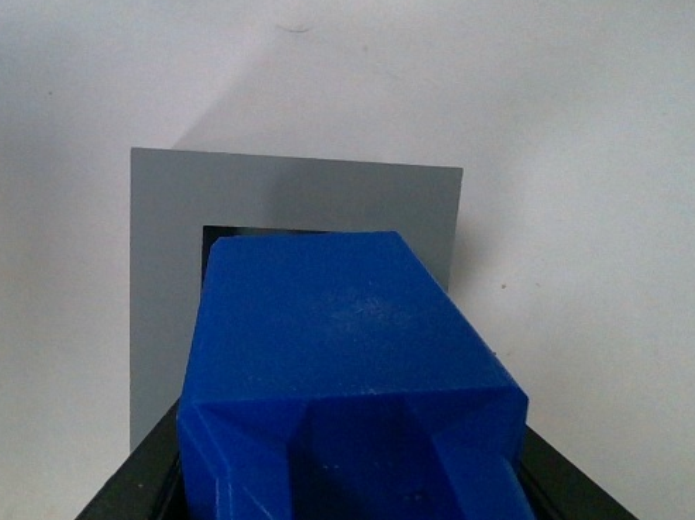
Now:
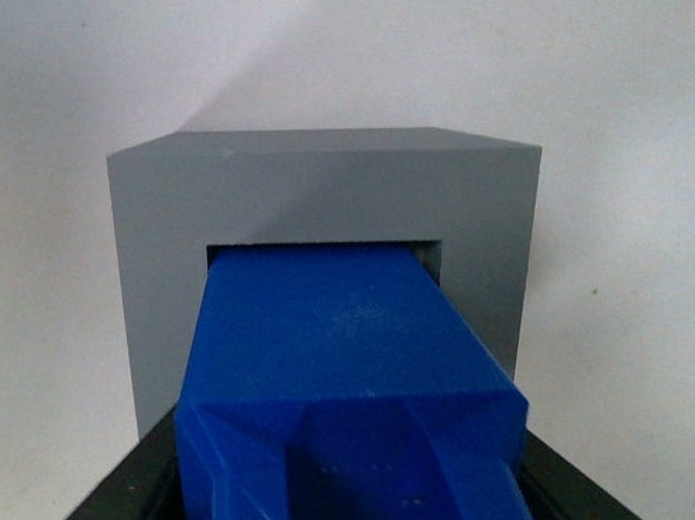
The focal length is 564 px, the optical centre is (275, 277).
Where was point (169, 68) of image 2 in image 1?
[125, 124]
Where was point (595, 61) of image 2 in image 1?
[476, 96]
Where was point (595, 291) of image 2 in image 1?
[504, 286]
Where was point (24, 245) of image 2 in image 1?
[5, 284]
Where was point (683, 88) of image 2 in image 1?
[549, 113]
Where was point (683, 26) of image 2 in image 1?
[540, 65]
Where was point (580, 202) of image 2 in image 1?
[480, 211]
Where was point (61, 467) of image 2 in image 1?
[45, 488]
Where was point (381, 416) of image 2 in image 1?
moved
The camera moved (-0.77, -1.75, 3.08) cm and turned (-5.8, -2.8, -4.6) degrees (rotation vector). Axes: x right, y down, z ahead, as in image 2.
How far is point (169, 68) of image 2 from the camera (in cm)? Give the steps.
Same point in image 1: (125, 124)
Lens distortion: small
With the camera's turn undone = (125, 124) rotated by (5.8, 2.8, 4.6) degrees = (165, 52)
Disparity in y = 52 - 68 = -16 px
Pixels from centre = 52 - 277 = -225 px
Depth = (focal length * move down - pixels from centre * move ahead) / disparity = (564 * (-1.75) - (-225) * 3.08) / (-16) = (-987 - (-693)) / (-16) = -294 / (-16) = 18.4 cm
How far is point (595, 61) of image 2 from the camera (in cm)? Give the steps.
Same point in image 1: (476, 96)
Lens distortion: small
With the camera's turn undone = (476, 96) rotated by (5.8, 2.8, 4.6) degrees = (533, 45)
Disparity in x = 533 - 595 = -62 px
Pixels from centre = 533 - 275 = 258 px
Depth = (focal length * move right - pixels from centre * move ahead) / disparity = (564 * (-0.77) - 258 * 3.08) / (-62) = (-434.28 - 794.64) / (-62) = -1228.92 / (-62) = 19.8 cm
